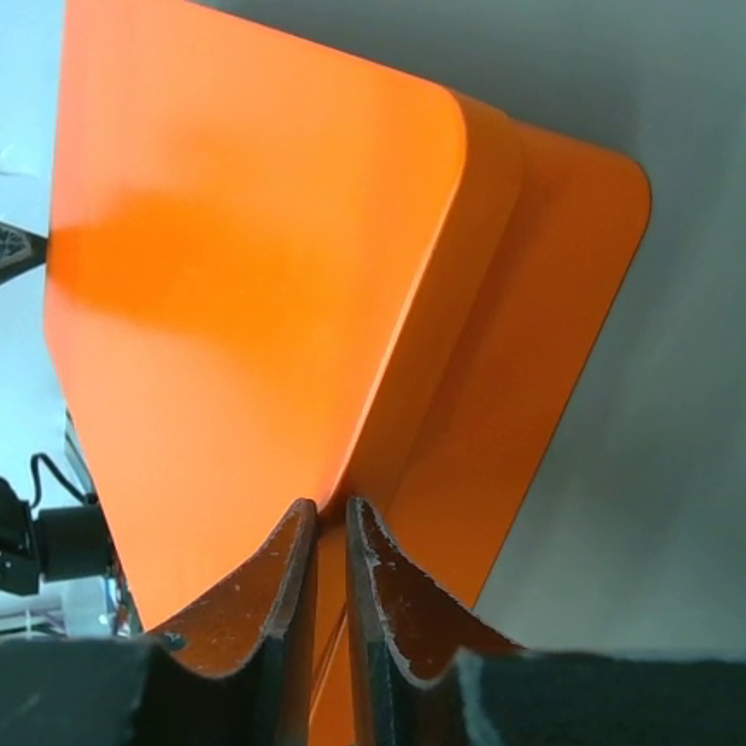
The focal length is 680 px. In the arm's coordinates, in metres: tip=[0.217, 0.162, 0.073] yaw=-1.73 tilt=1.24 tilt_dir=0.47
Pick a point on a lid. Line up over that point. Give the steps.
Lid: pixel (246, 259)
Where the gripper would land: (545, 495)
Offset right in the picture ≈ -0.042 m
Offset up in the picture ≈ 0.063 m
Picture right, in the arm's axes = (cos(yaw), sin(yaw)) = (cos(-1.73), sin(-1.73)) = (-0.159, -0.987)
Picture up, in the arm's axes = (-sin(yaw), cos(yaw)) = (0.987, -0.159)
Move = offset right × picture right + offset up × picture up = -0.042 × (-0.159, -0.987) + 0.063 × (0.987, -0.159) = (0.069, 0.031) m
New position = tip + move = (0.217, 0.162) + (0.069, 0.031) = (0.286, 0.193) m
Length of the move = √(0.069² + 0.031²) = 0.076 m
Lined up before moving (within 0.02 m)? 0.076 ≥ 0.02, so no
